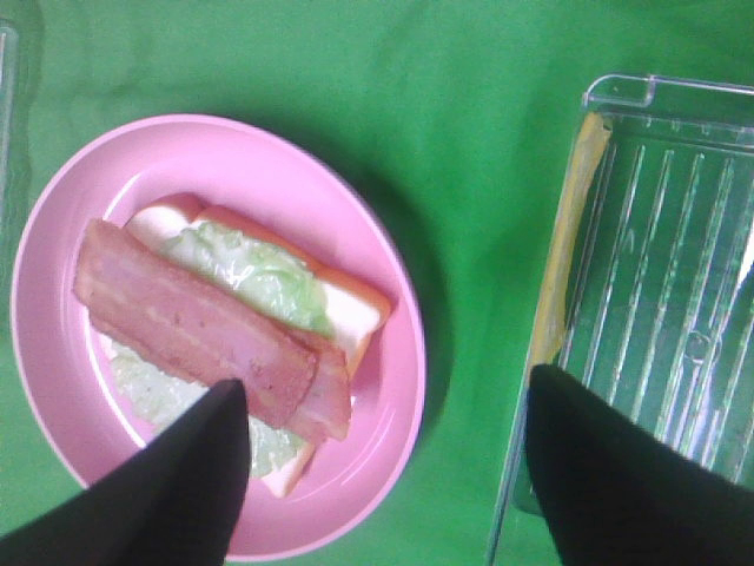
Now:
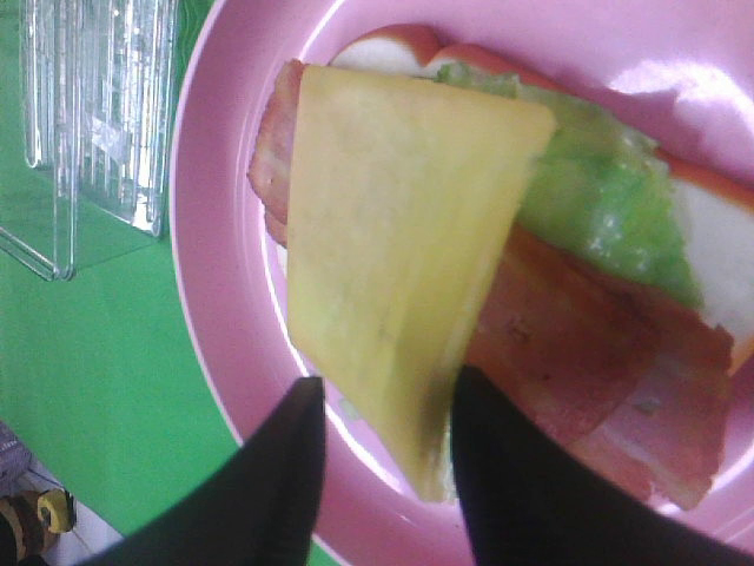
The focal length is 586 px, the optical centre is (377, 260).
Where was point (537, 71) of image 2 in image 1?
[253, 224]
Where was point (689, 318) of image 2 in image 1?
[328, 345]
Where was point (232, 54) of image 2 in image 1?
[58, 213]
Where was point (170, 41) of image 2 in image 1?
out of view
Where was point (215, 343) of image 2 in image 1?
[52, 412]
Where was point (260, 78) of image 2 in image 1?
[78, 226]
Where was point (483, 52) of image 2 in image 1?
[222, 215]
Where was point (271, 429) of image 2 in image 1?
on the gripper
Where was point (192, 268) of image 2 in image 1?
[30, 359]
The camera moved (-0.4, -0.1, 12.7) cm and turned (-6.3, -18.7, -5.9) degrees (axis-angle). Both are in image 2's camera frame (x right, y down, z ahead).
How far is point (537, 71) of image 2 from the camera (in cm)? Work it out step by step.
Match in image 1: (253, 224)
Lens distortion: small
Without the rotation = (253, 224) rotated by (6.3, 18.7, 5.9) degrees = (454, 156)
Shift in y = 156 - 71 = 85 px
Pixels from centre = 156 - 260 = -104 px
Depth = (focal length * move down - pixels from centre * move ahead) / shift = (586 * (-0.1) - (-104) * 12.7) / 85 = (-58.6 - (-1320.8)) / 85 = 1262.2 / 85 = 14.8 cm
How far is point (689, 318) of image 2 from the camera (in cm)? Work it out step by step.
Match in image 1: (328, 345)
Lens distortion: small
Without the rotation = (328, 345) rotated by (6.3, 18.7, 5.9) degrees = (516, 285)
Shift in x = 516 - 689 = -173 px
Pixels from centre = 516 - 377 = 139 px
Depth = (focal length * move right - pixels from centre * move ahead) / shift = (586 * (-0.4) - 139 * 12.7) / (-173) = (-234.4 - 1765.3) / (-173) = -1999.7 / (-173) = 11.6 cm
